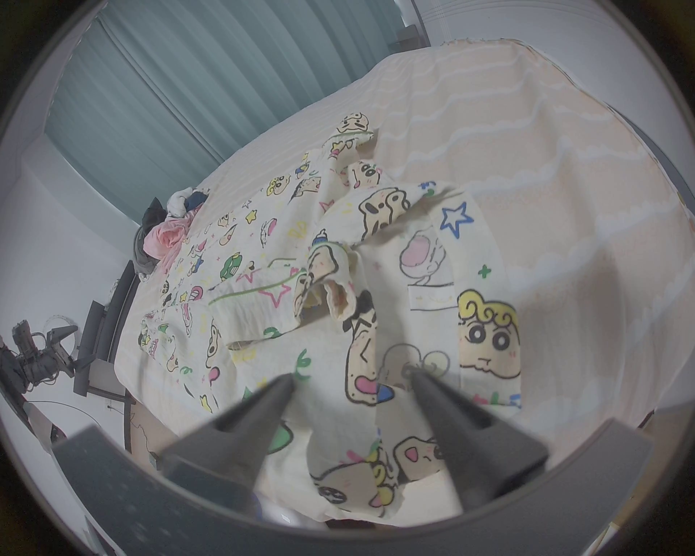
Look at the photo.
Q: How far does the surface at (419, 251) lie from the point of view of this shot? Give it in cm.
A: The camera sees the surface at (419, 251) at a depth of 13.1 centimeters.
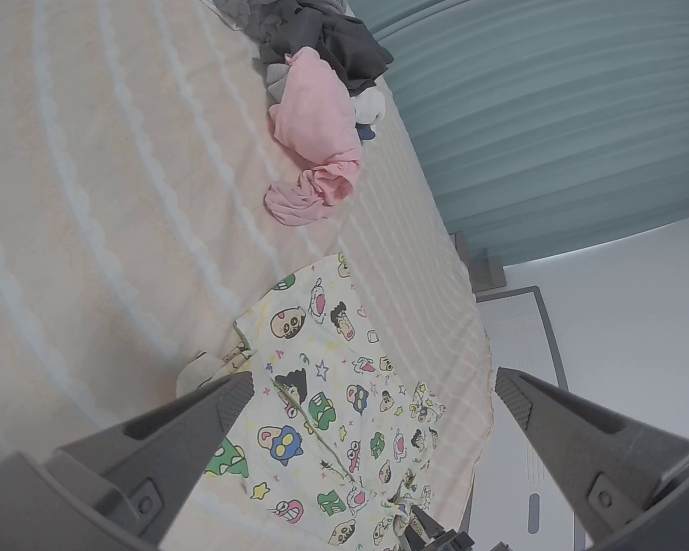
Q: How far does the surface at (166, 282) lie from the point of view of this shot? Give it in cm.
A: The camera sees the surface at (166, 282) at a depth of 20.3 centimeters.
